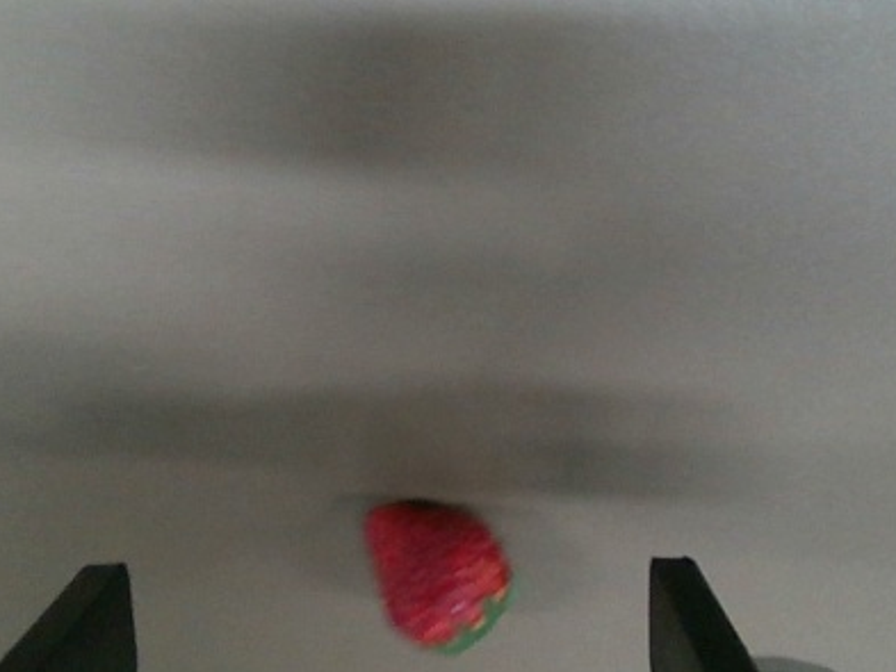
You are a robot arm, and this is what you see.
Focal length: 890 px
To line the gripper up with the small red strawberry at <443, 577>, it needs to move 0.9 centimeters to the right.
